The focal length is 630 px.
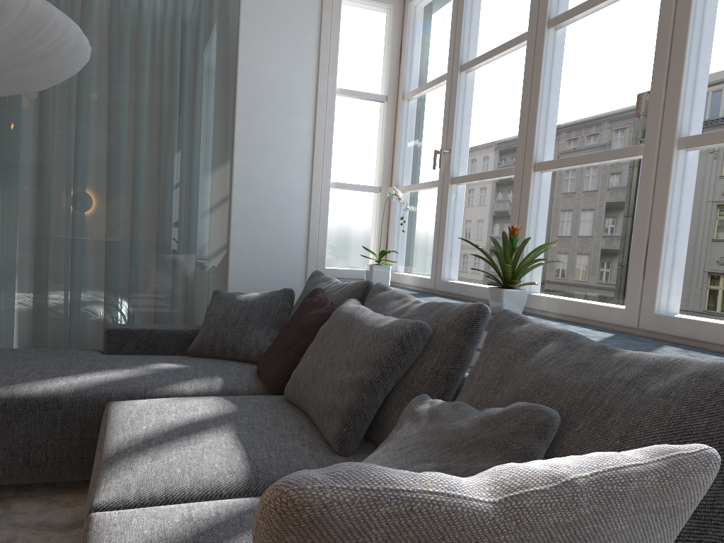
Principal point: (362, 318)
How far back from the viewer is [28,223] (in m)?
3.14

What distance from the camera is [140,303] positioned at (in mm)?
3370

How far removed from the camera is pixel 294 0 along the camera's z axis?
344 centimetres

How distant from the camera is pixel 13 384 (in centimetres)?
228

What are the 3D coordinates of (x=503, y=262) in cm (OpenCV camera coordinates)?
(49, -20, 218)

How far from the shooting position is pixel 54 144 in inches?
123

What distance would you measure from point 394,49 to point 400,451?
3.01 m

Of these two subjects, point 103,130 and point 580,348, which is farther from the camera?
point 103,130

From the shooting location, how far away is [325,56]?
3.52 meters

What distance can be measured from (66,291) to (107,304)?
207mm

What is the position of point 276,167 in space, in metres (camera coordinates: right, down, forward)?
(-0.48, -0.85, 3.52)

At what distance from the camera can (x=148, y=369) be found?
8.66 feet

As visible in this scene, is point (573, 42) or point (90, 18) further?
point (573, 42)

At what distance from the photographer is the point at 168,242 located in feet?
11.1

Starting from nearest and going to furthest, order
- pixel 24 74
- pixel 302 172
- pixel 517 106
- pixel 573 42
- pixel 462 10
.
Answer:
1. pixel 24 74
2. pixel 462 10
3. pixel 302 172
4. pixel 573 42
5. pixel 517 106

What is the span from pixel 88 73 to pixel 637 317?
9.26 feet

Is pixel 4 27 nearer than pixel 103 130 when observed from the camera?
Yes

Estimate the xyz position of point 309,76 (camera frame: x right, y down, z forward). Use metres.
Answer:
(-0.30, -1.36, 3.52)

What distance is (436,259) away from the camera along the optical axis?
10.4 ft

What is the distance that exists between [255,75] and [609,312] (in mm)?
2371

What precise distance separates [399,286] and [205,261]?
1.10 meters

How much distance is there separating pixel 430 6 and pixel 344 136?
9.22 m

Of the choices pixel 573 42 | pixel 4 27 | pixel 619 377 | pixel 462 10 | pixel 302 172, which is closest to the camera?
pixel 619 377
